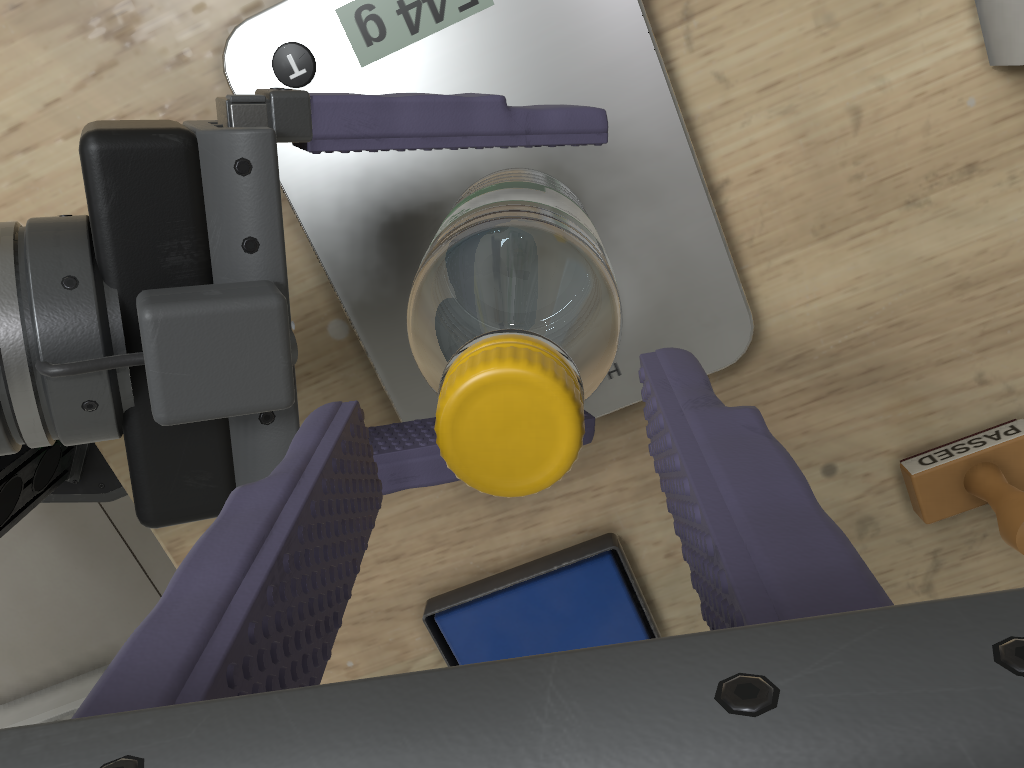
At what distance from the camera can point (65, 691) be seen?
1526 mm

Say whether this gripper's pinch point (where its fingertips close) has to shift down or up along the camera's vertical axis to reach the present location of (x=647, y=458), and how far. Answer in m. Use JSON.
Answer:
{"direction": "down", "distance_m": 0.028}

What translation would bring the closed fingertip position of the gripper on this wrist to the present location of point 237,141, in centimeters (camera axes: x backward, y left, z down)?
(-4.0, 7.0, -7.3)

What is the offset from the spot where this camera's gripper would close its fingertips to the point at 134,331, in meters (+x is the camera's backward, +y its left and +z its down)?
(-0.043, 0.099, -0.023)

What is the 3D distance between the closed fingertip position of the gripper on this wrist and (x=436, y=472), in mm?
113

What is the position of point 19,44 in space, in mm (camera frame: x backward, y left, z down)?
(-372, 212, -146)

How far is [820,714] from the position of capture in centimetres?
6.2

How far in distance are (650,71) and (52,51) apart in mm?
257

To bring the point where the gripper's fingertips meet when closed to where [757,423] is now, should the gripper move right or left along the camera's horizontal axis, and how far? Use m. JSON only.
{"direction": "right", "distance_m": 0.040}

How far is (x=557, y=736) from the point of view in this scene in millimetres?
65

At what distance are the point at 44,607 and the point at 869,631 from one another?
1716mm

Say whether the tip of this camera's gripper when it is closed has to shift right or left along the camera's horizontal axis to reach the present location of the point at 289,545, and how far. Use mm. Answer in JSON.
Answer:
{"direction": "left", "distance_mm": 32}

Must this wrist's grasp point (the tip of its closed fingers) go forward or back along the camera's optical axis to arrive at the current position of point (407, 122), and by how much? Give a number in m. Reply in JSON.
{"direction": "forward", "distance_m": 0.067}

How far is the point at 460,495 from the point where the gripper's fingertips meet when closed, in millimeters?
263

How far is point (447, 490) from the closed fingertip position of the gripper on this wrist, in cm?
26.3

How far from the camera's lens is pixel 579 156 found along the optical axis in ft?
1.21

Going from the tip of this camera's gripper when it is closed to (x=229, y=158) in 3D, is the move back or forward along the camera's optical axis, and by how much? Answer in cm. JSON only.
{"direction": "forward", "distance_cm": 4.0}

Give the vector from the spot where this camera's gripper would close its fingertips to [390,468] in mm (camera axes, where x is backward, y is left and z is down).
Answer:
(-100, 39, 19)

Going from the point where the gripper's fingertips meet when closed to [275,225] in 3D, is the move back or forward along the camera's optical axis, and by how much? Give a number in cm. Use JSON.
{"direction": "forward", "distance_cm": 5.0}

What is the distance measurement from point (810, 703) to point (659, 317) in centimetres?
33.5
